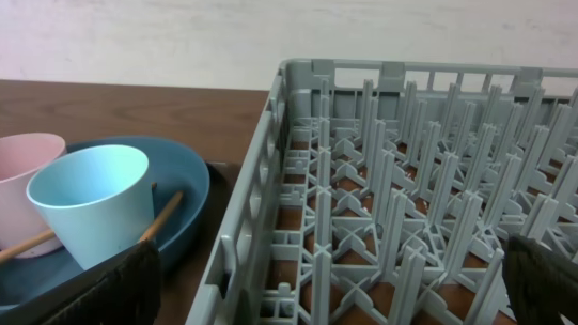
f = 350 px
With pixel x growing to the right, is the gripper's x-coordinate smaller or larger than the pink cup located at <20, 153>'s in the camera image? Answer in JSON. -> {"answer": "larger"}
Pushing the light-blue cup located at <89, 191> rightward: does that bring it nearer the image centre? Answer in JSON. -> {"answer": "yes"}
